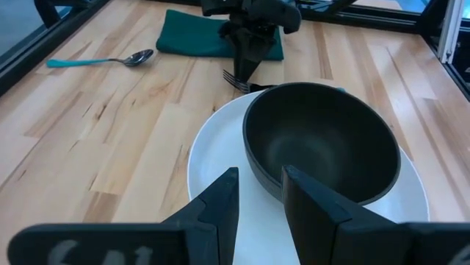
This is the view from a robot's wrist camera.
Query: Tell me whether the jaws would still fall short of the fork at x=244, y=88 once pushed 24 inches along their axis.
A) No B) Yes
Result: A
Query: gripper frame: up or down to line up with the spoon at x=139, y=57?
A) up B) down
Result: A
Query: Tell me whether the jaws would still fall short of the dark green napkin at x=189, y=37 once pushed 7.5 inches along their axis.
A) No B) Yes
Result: B
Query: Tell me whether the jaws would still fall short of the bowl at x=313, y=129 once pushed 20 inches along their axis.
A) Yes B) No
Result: B
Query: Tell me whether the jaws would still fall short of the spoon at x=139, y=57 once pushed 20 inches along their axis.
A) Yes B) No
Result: B
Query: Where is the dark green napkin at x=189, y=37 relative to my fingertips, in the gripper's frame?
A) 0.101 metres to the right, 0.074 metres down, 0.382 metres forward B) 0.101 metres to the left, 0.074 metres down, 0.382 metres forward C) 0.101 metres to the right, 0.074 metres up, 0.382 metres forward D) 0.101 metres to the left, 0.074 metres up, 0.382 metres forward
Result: D
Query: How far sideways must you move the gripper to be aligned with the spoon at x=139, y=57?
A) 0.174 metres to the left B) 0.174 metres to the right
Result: A
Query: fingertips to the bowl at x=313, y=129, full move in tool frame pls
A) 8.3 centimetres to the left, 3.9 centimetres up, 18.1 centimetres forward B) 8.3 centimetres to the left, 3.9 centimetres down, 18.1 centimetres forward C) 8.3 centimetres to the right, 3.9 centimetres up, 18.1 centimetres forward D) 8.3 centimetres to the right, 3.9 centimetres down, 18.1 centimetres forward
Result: D
